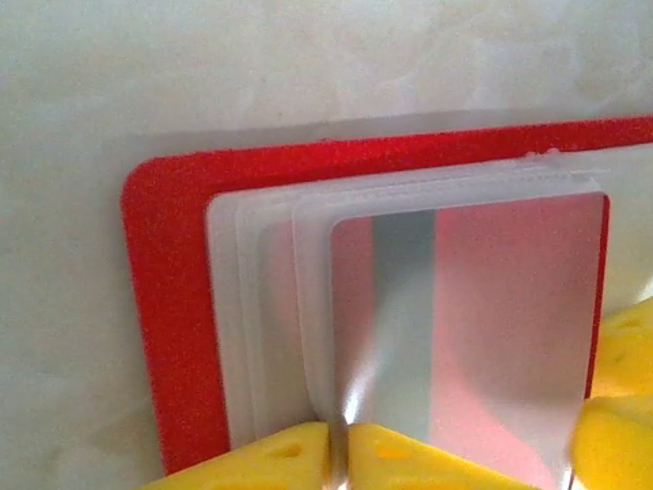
How far should the hand move laterally to line up with the card holder @ (173,331)? Measure in centimeters. Answer: left: 2.4 cm
For the hand to aim right at the card holder @ (173,331), up or down according to its camera? Answer: up
How far away does the card holder @ (173,331) sit from the point where this was shot? Measure in centimeters. Answer: 7.7 cm
